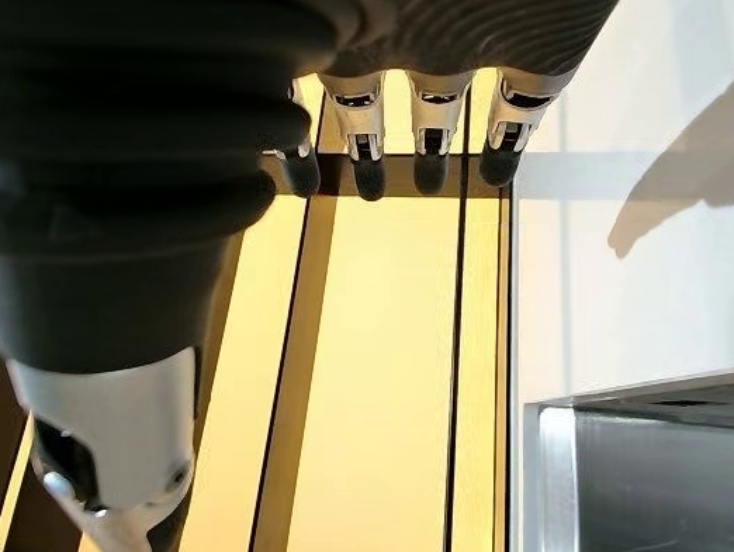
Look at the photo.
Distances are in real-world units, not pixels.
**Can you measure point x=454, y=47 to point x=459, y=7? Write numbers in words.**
Ten millimetres

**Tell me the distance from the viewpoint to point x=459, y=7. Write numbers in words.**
Eighty-three millimetres

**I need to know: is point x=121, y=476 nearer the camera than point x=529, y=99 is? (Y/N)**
Y

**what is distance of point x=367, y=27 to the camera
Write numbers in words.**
Sixty-nine millimetres

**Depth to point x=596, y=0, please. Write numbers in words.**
Eighty-four millimetres

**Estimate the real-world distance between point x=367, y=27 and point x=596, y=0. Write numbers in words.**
Forty-five millimetres

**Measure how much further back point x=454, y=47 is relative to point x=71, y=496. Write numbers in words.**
Twenty-one millimetres

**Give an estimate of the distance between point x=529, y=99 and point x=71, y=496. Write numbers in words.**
One hundred thirty-seven millimetres

